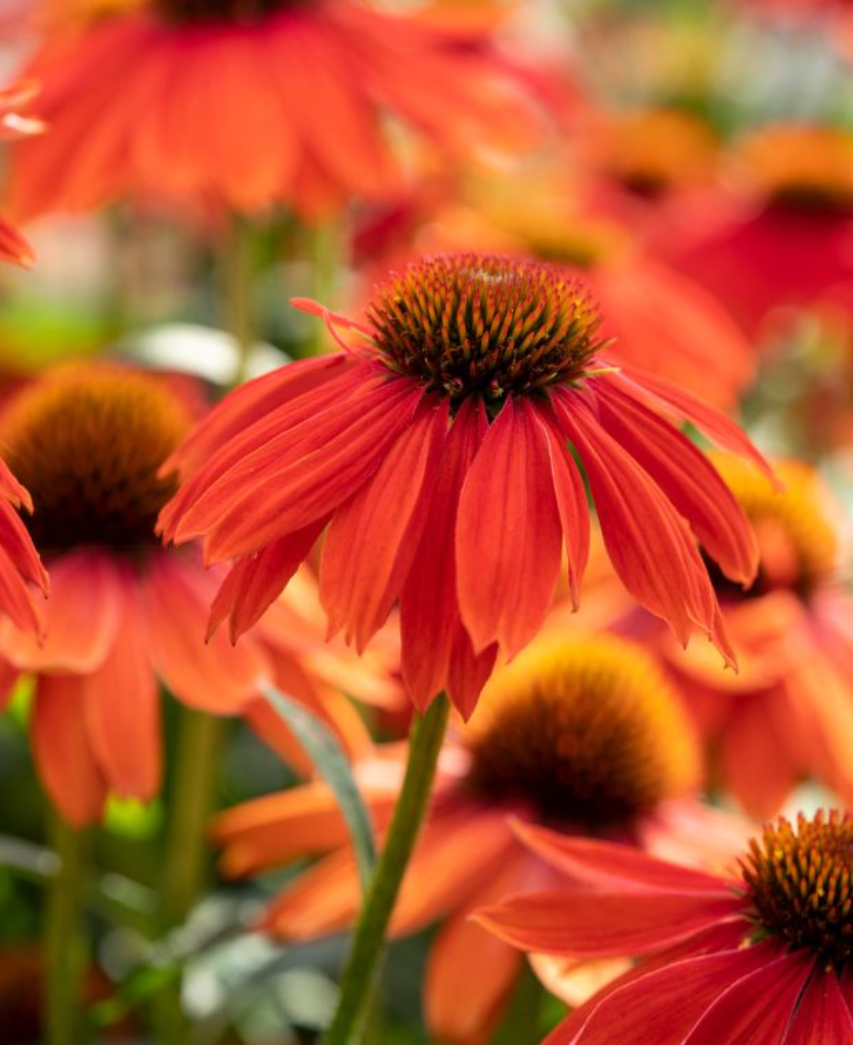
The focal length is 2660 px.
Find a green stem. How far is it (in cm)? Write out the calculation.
Location: (190, 811)
Edges: (176, 924), (204, 712)
Apparent size = sqrt((204 - 176)^2 + (924 - 712)^2) = 214 px
Real size: about 3.9 cm
Depth = focal length * real size / apparent size = 2660 * 3.9 / 214 = 48.5 cm
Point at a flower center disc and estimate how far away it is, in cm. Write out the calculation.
Location: (584, 733)
Edges: (473, 719), (696, 750)
Apparent size = sqrt((696 - 473)^2 + (750 - 719)^2) = 225 px
Real size: about 3.8 cm
Depth = focal length * real size / apparent size = 2660 * 3.8 / 225 = 44.9 cm
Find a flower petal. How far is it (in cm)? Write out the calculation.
Location: (508, 534)
Edges: (505, 655), (519, 402)
Apparent size = sqrt((519 - 505)^2 + (655 - 402)^2) = 253 px
Real size: about 3.1 cm
Depth = focal length * real size / apparent size = 2660 * 3.1 / 253 = 32.6 cm
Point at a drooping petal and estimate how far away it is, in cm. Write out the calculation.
Location: (439, 586)
Edges: (423, 710), (467, 402)
Apparent size = sqrt((467 - 423)^2 + (710 - 402)^2) = 311 px
Real size: about 3.9 cm
Depth = focal length * real size / apparent size = 2660 * 3.9 / 311 = 33.4 cm
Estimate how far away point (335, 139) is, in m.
0.50
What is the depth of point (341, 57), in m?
0.53
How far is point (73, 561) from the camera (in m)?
0.44
